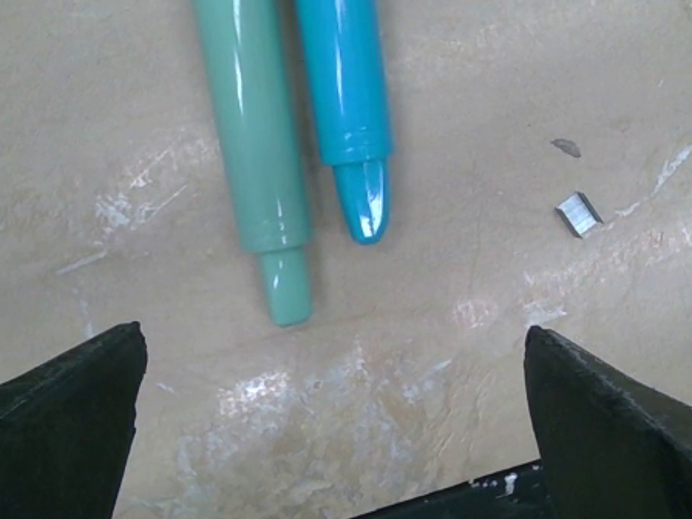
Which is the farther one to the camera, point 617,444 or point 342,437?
point 342,437

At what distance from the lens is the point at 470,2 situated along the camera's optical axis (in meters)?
0.28

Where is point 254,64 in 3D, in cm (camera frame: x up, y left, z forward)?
(7.7, 3.6, 26.0)

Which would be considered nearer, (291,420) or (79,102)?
(79,102)

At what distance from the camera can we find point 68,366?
115mm

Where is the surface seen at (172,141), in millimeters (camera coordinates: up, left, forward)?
(53, 78, 298)

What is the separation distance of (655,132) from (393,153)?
4.71 inches

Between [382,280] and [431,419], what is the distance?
7.2 centimetres

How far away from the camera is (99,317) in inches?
12.36

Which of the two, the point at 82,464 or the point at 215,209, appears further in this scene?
the point at 215,209

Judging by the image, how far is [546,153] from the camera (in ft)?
0.97

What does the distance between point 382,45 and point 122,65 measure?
0.380 ft

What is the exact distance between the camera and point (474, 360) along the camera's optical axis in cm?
31.4

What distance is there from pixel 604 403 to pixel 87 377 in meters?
0.09

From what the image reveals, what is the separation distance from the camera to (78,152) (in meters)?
0.30

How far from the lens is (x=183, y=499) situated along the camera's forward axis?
330mm

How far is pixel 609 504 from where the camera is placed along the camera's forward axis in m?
0.10

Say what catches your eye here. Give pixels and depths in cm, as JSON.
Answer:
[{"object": "green pen", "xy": [246, 87], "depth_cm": 26.2}, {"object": "blue pen", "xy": [331, 10], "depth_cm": 25.5}]
